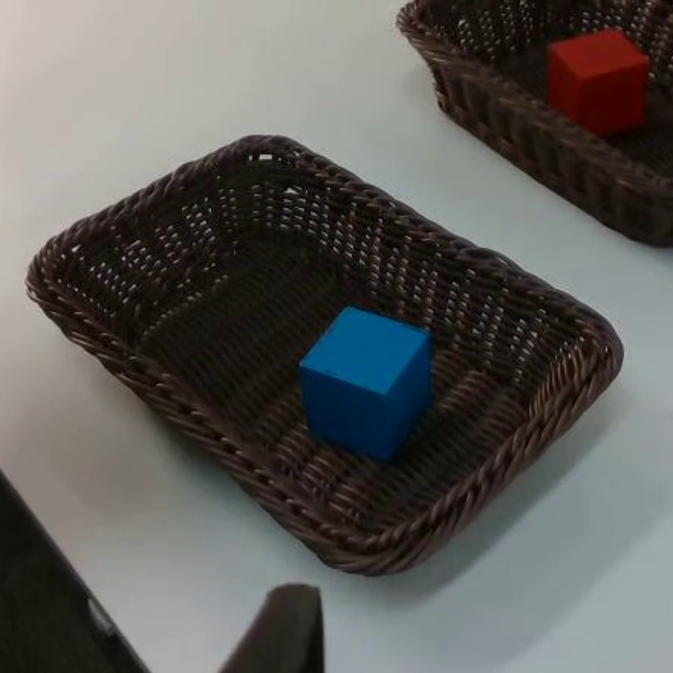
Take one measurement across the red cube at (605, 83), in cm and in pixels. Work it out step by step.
True size ≈ 6.4 cm
Endpoints: (548, 83), (646, 83)
Size in the image = 646 − 548 = 98 px
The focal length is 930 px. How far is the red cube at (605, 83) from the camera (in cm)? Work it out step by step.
Depth = focal length × true size ÷ size in the image = 930 × 6.4 ÷ 98 = 60.7 cm
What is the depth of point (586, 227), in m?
0.615
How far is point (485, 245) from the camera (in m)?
0.605
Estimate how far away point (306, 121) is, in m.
0.712
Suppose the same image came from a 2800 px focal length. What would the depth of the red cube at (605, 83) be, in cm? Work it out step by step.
Depth = focal length × true size ÷ size in the image = 2800 × 6.4 ÷ 98 = 182.9 cm
